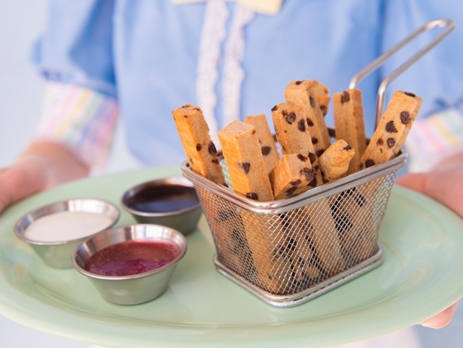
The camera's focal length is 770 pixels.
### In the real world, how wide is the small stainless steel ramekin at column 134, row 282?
~0.060m.

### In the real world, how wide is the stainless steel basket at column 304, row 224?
~0.097m.

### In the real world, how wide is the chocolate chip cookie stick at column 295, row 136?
~0.017m.

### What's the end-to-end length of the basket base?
~0.092m.

